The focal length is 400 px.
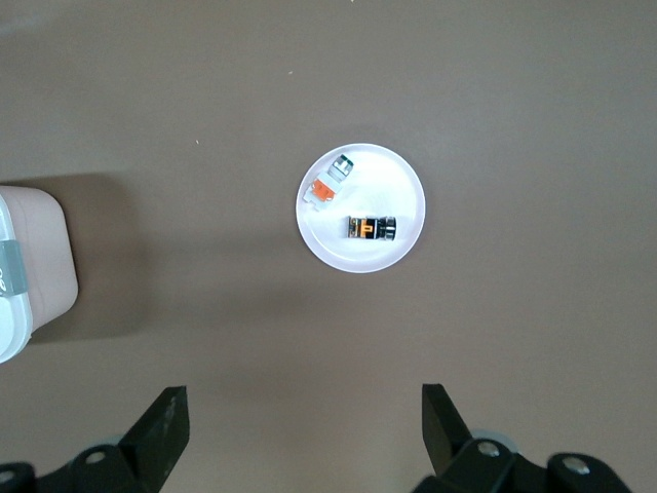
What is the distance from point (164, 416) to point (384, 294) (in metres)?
0.494

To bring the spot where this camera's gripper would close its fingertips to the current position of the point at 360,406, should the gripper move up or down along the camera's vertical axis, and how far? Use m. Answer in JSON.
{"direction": "down", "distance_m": 0.192}

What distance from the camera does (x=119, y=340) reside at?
632 millimetres

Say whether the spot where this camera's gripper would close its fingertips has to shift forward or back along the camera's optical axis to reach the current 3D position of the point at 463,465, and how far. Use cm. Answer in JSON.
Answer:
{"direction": "back", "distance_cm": 6.6}

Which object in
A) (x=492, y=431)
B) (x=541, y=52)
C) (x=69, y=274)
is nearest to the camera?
(x=541, y=52)

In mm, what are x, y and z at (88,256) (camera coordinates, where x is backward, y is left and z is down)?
(-613, 376, 13)

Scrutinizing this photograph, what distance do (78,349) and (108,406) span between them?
0.106m

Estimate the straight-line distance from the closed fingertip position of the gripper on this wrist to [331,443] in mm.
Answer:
545

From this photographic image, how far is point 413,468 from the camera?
64.5cm

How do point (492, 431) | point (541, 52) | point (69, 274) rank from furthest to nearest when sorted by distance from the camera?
point (492, 431)
point (69, 274)
point (541, 52)

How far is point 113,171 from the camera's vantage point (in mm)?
591

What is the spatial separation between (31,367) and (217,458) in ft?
1.115

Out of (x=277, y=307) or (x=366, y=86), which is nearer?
(x=366, y=86)

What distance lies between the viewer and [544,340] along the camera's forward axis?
1.979ft

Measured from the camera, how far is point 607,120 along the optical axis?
21.71 inches

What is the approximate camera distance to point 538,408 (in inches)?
24.41

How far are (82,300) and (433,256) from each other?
55.2cm

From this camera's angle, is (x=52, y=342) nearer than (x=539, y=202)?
No

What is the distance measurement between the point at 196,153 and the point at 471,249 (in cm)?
42.9

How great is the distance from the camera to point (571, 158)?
22.09 inches

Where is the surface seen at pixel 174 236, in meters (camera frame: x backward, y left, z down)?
(-0.603, 0.239, -0.017)

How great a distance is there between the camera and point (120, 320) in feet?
2.057

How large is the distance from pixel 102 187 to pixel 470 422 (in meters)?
0.678

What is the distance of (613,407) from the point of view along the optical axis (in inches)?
24.19

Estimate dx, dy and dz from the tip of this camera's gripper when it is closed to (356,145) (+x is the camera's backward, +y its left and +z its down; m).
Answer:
(-0.390, -0.047, -0.203)

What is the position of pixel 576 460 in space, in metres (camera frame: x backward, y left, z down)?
(-0.095, -0.059, 0.051)

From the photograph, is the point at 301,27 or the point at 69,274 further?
the point at 69,274
